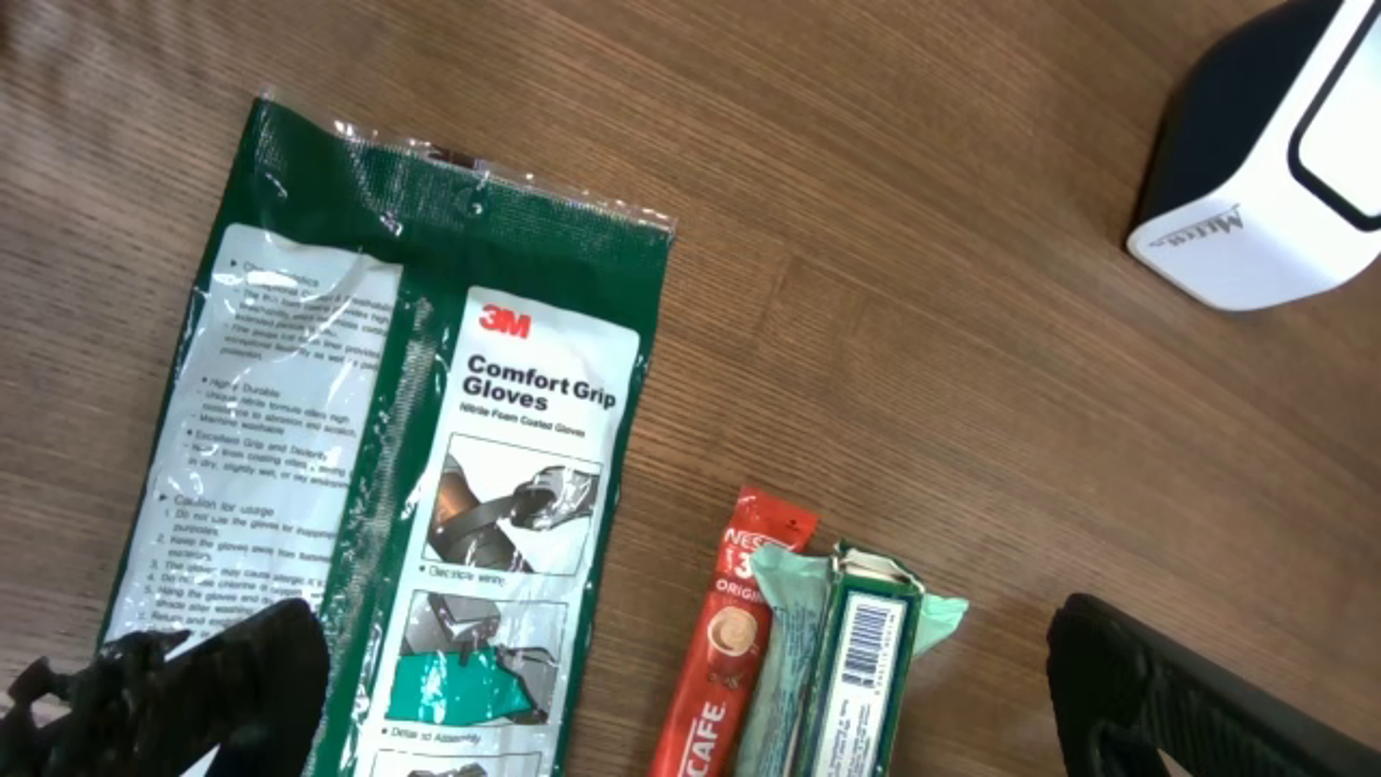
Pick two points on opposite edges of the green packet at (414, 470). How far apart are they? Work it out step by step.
True span ≈ 13.3 cm
Edge pixels: (164, 404), (610, 522)
Span in pixels = √((610 - 164)² + (522 - 404)²) = 461 px
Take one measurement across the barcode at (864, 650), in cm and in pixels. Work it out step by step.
True span ≈ 2.3 cm
Edge pixels: (857, 686), (873, 607)
Span in pixels = √((873 - 857)² + (686 - 607)²) = 81 px
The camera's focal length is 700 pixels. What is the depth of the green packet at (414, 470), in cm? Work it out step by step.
Depth = focal length × true span / span in pixels = 700 × 13.3 / 461 = 20.2 cm
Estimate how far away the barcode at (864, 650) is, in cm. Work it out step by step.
Depth = focal length × true span / span in pixels = 700 × 2.3 / 81 = 19.9 cm
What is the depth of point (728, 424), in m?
0.262
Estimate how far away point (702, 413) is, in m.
0.259
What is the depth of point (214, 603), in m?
0.192
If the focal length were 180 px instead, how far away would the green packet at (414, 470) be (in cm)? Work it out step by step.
Depth = focal length × true span / span in pixels = 180 × 13.3 / 461 = 5.2 cm
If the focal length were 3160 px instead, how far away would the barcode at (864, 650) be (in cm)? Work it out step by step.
Depth = focal length × true span / span in pixels = 3160 × 2.3 / 81 = 89.7 cm
